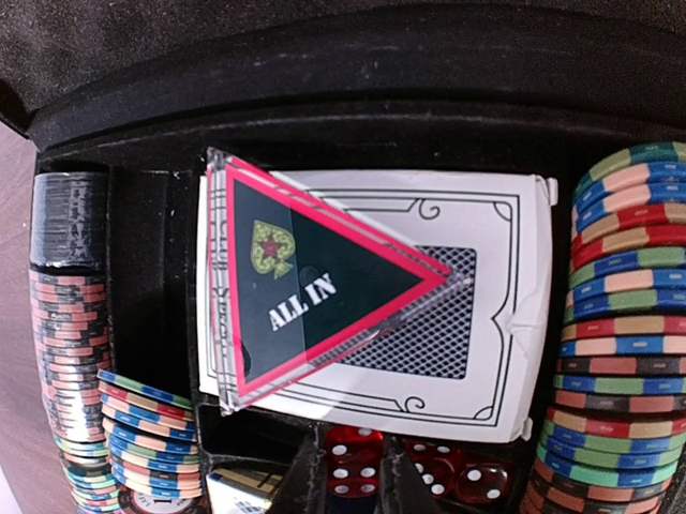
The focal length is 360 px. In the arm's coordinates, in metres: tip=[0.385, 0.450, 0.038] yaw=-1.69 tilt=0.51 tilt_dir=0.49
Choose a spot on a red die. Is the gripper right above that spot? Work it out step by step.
Red die: pixel (354, 449)
Going straight down, the gripper lands at: (354, 449)
Gap right in the picture: about 0.003 m
Gap up in the picture: about 0.004 m
Picture right, in the arm's axes = (cos(yaw), sin(yaw)) = (cos(-1.69), sin(-1.69)) = (-0.119, -0.993)
Picture up, in the arm's axes = (-sin(yaw), cos(yaw)) = (0.993, -0.119)
Move = gap right * picture right + gap up * picture up = 0.003 * (-0.119, -0.993) + 0.004 * (0.993, -0.119) = (0.004, -0.003) m
New position = tip + move = (0.385, 0.450) + (0.004, -0.003) = (0.389, 0.447) m
Distance to move = sqrt(0.004^2 + (-0.003)^2) = 0.005 m
Lined up (within 0.02 m)? 0.005 < 0.02, so yes
